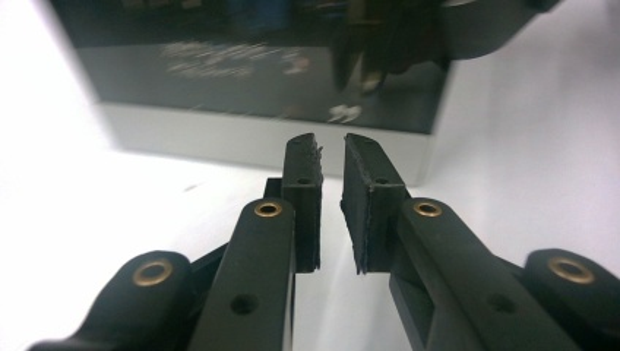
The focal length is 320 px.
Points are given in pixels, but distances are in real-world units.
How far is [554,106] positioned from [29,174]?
28.4 centimetres

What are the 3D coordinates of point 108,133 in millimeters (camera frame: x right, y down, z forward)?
(-112, -23, 176)

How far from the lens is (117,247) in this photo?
14.1cm

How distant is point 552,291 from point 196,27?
129mm

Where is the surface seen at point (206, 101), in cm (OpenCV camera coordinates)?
(-4.6, -3.3, 14.0)

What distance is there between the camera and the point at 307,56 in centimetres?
11.8

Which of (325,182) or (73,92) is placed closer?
(325,182)

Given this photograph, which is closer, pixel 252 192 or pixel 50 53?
pixel 252 192

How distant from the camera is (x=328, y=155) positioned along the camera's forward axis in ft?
0.476

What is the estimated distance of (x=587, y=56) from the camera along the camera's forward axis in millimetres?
189

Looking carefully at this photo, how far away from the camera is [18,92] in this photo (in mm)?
207

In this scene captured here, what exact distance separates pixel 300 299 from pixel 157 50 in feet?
0.376

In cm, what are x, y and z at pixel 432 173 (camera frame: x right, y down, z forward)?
(5.8, -0.1, 15.1)

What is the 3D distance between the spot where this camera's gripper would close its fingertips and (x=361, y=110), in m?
0.036

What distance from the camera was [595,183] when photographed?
0.466ft

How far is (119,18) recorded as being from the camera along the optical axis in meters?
0.121

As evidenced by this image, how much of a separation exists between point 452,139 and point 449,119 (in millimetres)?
14

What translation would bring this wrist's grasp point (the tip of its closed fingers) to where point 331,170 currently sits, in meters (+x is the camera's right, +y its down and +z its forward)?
(0.005, 0.002, 0.043)

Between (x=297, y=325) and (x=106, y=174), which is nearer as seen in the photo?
(x=297, y=325)

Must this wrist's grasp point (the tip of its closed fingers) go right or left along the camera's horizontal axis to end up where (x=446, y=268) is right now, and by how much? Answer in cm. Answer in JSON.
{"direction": "right", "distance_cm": 1.9}

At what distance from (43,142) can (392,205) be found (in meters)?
0.203

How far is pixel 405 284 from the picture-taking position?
7.7 cm

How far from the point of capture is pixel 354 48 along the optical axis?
0.371ft

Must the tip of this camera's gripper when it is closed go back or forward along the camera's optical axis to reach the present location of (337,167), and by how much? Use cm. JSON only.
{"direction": "forward", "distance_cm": 4.1}

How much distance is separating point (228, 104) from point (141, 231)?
0.071 m

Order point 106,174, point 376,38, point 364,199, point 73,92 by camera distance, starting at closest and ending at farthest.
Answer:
point 364,199 < point 376,38 < point 106,174 < point 73,92

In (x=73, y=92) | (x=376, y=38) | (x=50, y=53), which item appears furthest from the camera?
(x=50, y=53)
